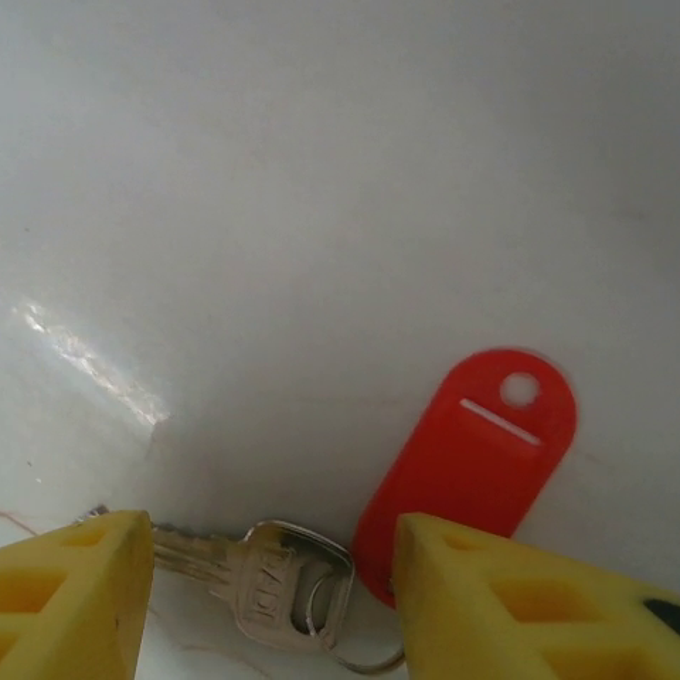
**Counting objects from the left edge of the photo, would the small silver key seen at (265, 584) be counted before the red oval plastic tag seen at (473, 456)?
a: no b: yes**
b

**Reading this photo left to right like a line of text, which comes first, the small silver key seen at (265, 584) or the red oval plastic tag seen at (473, 456)?
a: the red oval plastic tag b: the small silver key**
b

